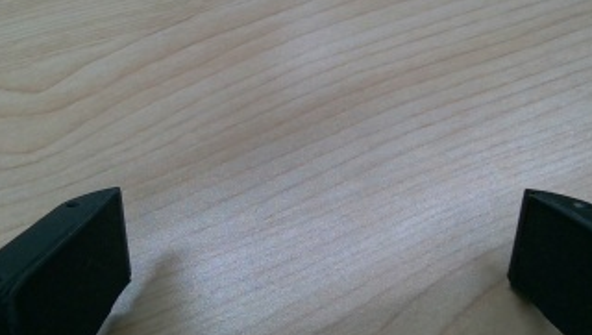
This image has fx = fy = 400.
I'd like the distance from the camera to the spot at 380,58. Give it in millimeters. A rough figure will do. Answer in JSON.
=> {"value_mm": 134}
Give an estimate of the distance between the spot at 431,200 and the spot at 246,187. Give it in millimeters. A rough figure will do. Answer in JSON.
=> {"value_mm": 50}
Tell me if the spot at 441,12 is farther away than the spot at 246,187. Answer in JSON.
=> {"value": true}
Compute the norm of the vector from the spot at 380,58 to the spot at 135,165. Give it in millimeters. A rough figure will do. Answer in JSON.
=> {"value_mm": 85}
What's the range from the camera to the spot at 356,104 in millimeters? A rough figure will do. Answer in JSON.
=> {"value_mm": 125}
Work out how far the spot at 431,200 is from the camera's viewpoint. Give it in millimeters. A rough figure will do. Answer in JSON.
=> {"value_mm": 108}
